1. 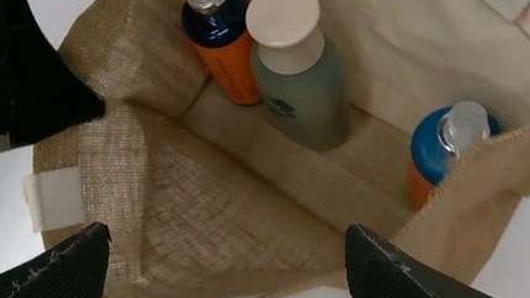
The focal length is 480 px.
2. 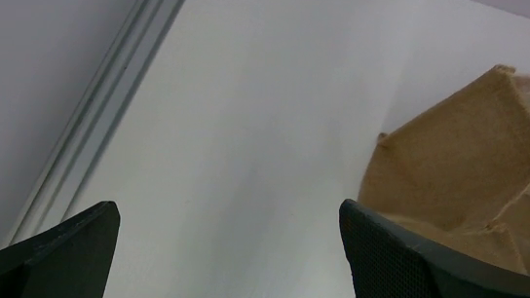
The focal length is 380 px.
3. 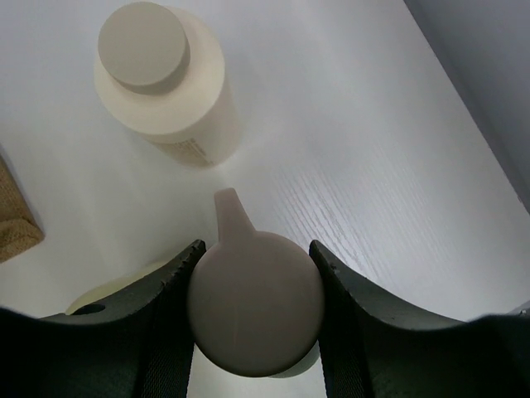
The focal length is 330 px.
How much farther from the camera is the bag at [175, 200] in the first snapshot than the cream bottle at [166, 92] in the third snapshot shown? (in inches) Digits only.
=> 10.8
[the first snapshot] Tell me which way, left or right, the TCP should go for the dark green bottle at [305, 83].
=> right
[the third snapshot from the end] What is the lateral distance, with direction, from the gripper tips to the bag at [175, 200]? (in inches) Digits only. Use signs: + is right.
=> -2.0
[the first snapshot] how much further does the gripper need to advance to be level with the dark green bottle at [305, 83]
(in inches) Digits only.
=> 7.5
